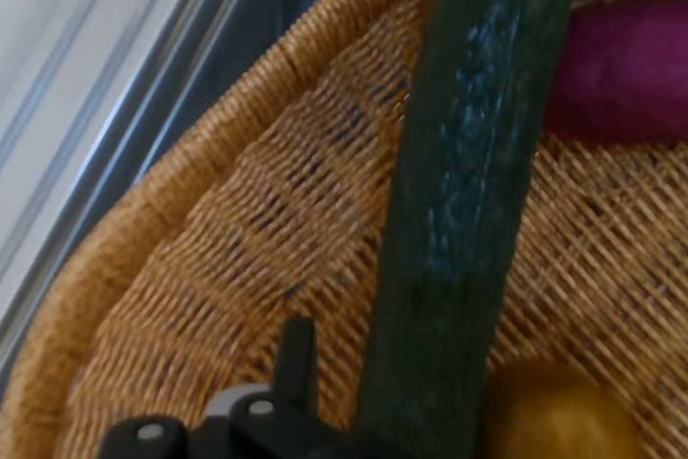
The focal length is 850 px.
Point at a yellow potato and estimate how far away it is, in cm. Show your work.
Location: (555, 428)
Edge pixels: (484, 416), (634, 420)
Apparent size = √((634 - 484)² + (420 - 416)²) = 150 px
Actual size ≈ 4.7 cm
Depth = focal length · actual size / apparent size = 850 · 4.7 / 150 = 26.6 cm
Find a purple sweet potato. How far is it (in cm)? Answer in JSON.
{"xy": [683, 71], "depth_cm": 26.6}
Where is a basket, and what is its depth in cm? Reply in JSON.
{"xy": [244, 250], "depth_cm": 31.6}
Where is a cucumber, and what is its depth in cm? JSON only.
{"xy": [486, 135], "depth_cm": 23.9}
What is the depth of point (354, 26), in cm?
29.2
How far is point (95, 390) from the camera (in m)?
0.30
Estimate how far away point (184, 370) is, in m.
0.32
